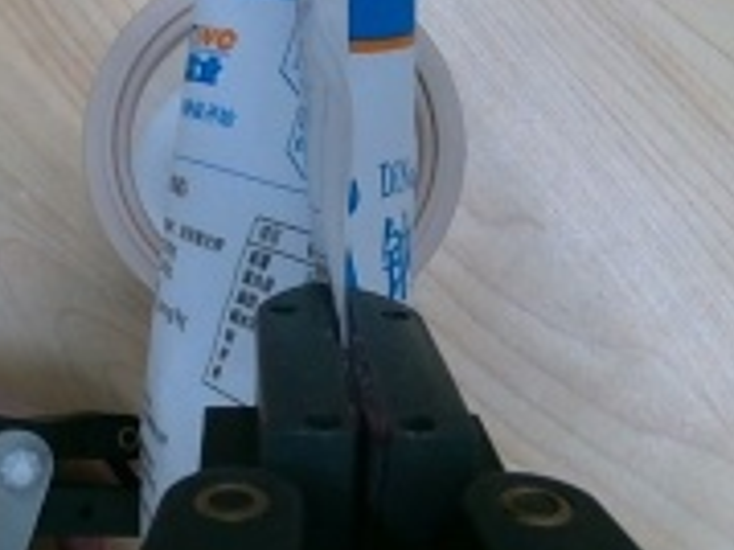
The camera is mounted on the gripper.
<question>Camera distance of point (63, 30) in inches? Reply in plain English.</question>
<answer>10.7 inches or so.</answer>
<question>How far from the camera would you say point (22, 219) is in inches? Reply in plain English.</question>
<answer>I'd estimate 10.5 inches.</answer>
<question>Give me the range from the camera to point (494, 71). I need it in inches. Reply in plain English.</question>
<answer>The depth is 11.4 inches.</answer>
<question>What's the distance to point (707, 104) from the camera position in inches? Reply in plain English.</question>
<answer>That's 11.8 inches.</answer>
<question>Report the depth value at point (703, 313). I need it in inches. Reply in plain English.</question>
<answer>The camera is 11.6 inches from point (703, 313).</answer>
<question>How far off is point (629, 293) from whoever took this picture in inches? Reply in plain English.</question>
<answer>I'd estimate 11.5 inches.</answer>
